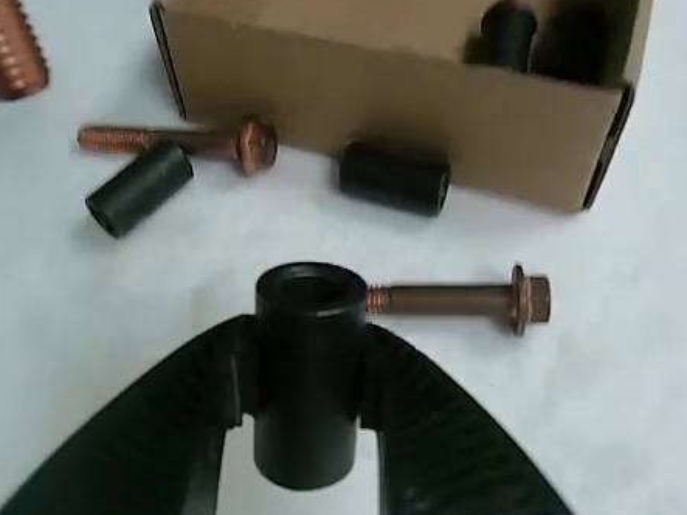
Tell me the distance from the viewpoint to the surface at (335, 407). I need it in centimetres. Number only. 13
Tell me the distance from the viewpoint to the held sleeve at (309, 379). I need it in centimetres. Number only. 13
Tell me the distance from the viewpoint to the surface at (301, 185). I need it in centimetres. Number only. 25
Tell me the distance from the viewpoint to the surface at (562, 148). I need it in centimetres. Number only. 21
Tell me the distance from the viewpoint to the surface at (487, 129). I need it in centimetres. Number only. 22
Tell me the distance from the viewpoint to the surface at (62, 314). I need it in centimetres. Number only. 22
